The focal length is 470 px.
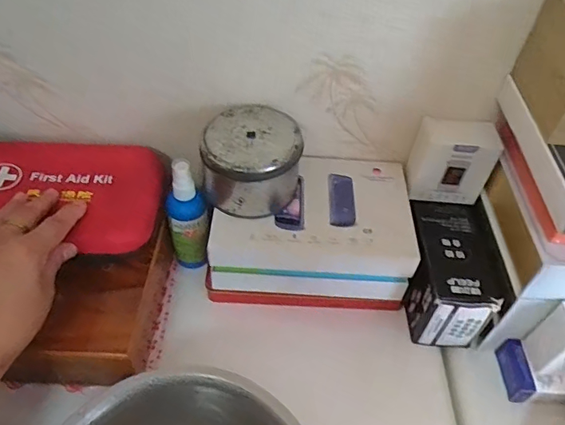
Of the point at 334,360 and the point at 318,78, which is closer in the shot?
the point at 318,78

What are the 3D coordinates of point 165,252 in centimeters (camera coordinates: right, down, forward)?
(-11.9, 4.1, 48.3)

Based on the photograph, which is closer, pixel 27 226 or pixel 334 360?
pixel 27 226

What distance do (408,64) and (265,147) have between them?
0.491 feet

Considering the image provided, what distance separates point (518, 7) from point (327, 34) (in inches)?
6.25

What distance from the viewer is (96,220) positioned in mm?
428

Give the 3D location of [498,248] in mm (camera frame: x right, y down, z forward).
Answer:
(204, 34, 448)

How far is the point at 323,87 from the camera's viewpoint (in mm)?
445

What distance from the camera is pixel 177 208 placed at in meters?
0.449

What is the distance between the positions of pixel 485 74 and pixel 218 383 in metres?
0.353

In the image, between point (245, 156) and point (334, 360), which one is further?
point (334, 360)

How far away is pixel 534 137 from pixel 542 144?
0.58 inches

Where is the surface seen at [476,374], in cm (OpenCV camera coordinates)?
(19.3, 16.0, 47.0)

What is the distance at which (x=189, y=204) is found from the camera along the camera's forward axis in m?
0.461

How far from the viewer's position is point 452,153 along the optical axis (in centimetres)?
45.0

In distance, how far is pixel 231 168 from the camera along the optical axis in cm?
39.6

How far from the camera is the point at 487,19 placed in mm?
393

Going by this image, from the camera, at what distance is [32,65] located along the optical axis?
1.383 ft

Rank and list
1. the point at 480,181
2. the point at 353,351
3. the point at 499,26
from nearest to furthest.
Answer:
the point at 499,26 → the point at 480,181 → the point at 353,351

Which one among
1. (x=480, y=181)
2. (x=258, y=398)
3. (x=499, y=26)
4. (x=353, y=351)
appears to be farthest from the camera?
(x=353, y=351)

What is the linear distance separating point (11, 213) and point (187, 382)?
0.656 feet

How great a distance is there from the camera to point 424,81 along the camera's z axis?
43.4 centimetres

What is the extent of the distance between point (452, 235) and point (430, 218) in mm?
27
